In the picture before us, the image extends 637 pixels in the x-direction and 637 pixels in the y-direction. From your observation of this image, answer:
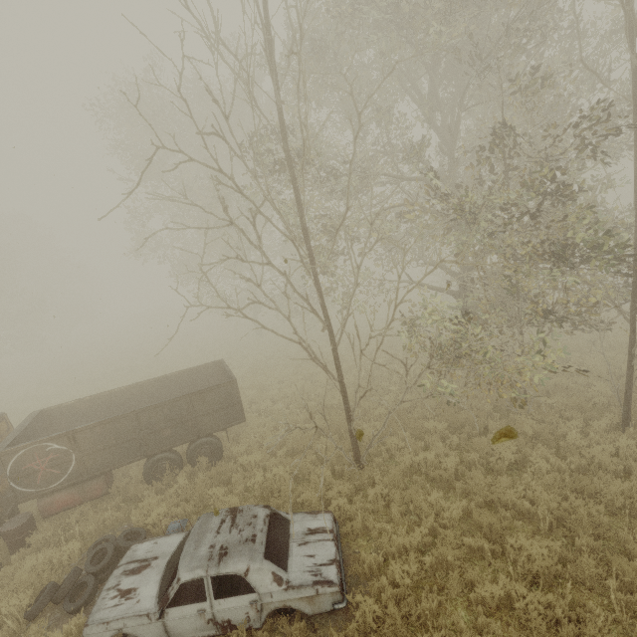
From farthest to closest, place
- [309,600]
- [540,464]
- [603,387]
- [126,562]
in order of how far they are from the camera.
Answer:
[603,387], [540,464], [126,562], [309,600]

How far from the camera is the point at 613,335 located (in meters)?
14.2

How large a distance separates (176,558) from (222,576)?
1062 millimetres

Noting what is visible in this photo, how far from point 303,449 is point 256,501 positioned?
73.9 inches

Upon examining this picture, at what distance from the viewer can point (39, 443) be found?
7980 millimetres

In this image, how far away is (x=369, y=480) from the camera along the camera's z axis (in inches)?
318

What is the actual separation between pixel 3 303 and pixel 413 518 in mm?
34407

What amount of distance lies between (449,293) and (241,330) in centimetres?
1940

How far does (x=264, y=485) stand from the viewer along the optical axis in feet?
26.8

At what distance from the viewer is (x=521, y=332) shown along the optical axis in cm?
909

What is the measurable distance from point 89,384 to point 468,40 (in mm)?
25103

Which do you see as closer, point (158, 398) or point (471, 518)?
point (471, 518)

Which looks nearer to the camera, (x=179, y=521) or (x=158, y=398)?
(x=179, y=521)

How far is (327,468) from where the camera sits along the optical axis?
28.4 ft

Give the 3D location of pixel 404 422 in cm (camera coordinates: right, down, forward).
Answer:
(275, 332, 1016)

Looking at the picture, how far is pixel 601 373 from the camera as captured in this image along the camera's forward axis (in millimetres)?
10648

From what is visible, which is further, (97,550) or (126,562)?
(97,550)

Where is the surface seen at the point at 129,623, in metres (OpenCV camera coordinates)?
(-3.03, 4.90, 5.11)

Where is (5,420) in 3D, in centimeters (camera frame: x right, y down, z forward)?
(-941, 307, 958)

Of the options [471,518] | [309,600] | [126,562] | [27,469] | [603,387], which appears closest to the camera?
[309,600]

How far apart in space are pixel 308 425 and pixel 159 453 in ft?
15.0

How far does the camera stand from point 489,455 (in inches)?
323
